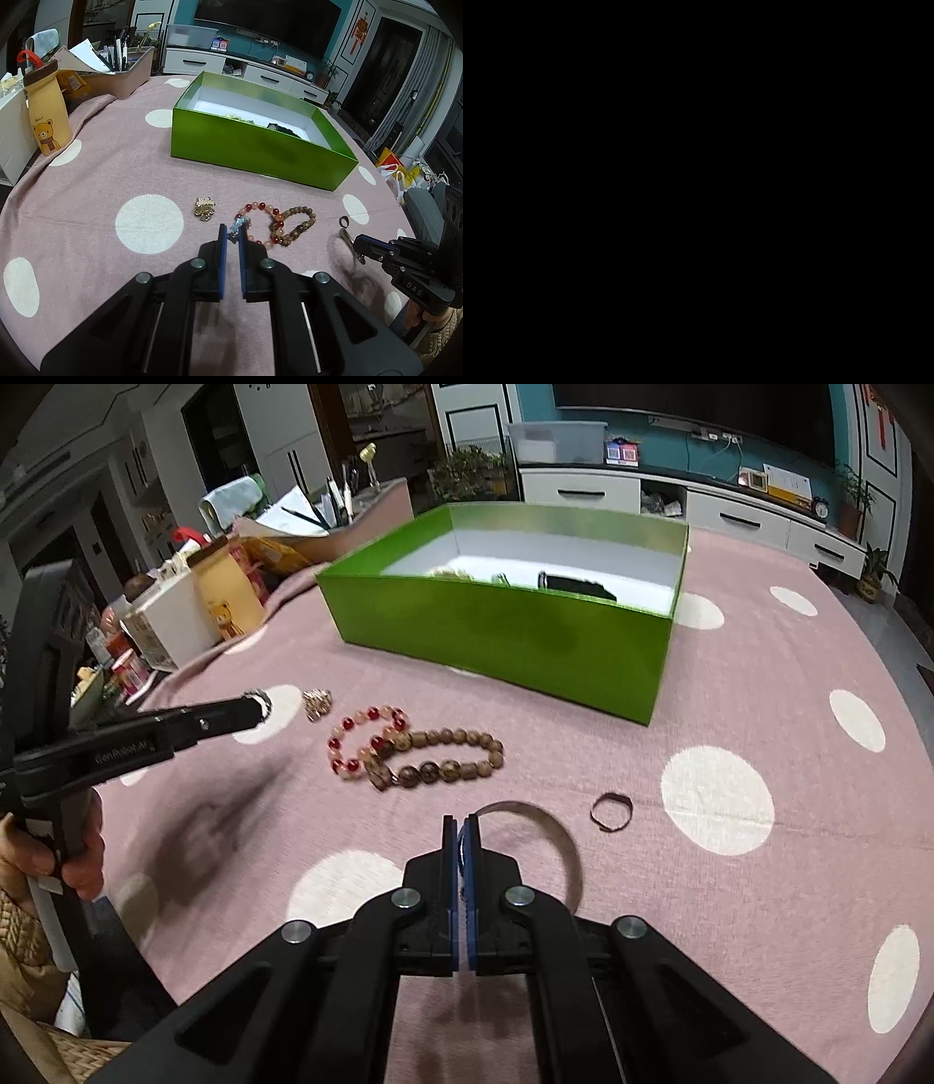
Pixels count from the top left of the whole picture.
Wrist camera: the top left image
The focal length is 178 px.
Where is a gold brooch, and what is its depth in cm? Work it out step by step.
Location: (204, 208)
Opposite edges: (203, 221), (206, 197)
Size in the image = sqrt((206 - 203)**2 + (221 - 197)**2) = 24 px
Actual size ~ 2.6 cm
Distance from the camera = focal length * actual size / size in the image = 178 * 2.6 / 24 = 19.3 cm
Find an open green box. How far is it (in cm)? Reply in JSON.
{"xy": [255, 144], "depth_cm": 21.4}
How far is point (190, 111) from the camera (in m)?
0.18
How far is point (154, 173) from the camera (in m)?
0.20
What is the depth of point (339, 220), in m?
0.24
